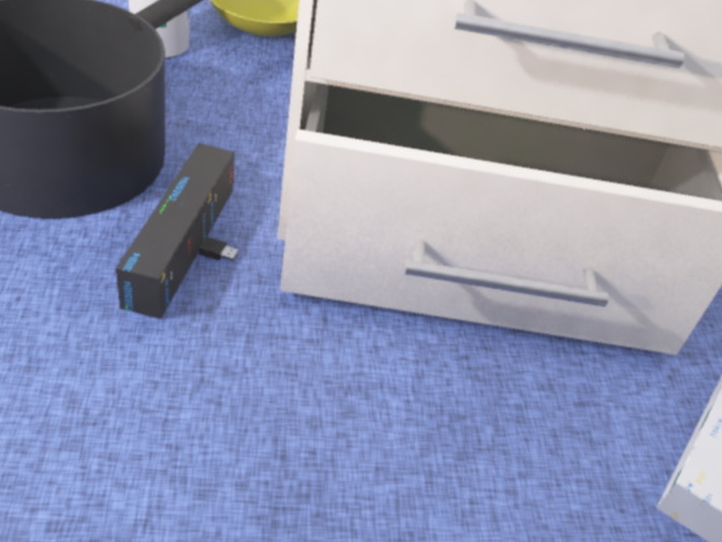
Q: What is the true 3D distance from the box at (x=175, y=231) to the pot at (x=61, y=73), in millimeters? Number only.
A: 286
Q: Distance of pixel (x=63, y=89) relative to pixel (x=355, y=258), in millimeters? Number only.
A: 404
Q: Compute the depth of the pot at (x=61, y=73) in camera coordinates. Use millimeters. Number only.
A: 817
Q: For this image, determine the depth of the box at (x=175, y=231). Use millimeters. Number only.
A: 650
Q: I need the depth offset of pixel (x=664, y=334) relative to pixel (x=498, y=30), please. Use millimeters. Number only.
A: 143
